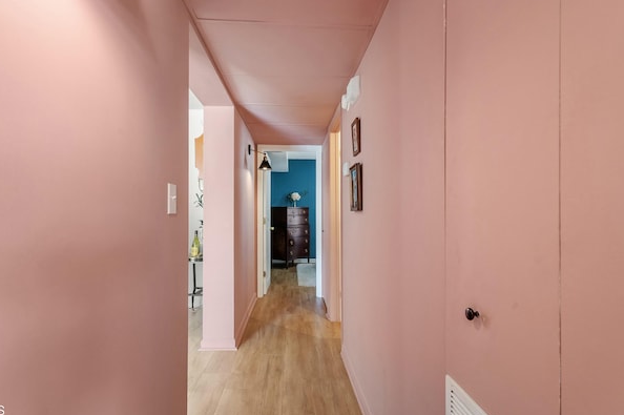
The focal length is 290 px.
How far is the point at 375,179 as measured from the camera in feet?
5.15

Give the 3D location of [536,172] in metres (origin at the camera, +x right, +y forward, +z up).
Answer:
(0.43, 0.56, 0.07)

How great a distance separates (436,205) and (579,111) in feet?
1.60

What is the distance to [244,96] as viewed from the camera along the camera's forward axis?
2499mm

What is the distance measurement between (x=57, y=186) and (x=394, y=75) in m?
1.27

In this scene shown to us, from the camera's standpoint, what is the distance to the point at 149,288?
1036 mm

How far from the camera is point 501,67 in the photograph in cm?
65

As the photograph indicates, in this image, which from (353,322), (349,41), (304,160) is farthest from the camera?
(304,160)

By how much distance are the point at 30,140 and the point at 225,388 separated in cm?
210

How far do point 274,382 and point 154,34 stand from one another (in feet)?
7.44

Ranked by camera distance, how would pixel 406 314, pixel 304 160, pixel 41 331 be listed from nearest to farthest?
pixel 41 331
pixel 406 314
pixel 304 160

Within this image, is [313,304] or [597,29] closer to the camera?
[597,29]

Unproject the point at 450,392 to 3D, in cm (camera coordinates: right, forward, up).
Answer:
(40, 85, -54)

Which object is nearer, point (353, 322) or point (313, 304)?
point (353, 322)

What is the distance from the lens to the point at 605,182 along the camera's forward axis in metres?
0.44

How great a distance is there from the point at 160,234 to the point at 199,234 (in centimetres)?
307

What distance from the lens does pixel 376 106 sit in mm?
1543

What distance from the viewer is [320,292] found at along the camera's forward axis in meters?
4.27

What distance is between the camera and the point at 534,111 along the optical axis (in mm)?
564

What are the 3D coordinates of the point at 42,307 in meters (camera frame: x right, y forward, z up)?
(-0.55, 0.58, -0.20)

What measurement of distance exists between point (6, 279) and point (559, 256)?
99 cm

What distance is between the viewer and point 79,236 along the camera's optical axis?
0.68 meters
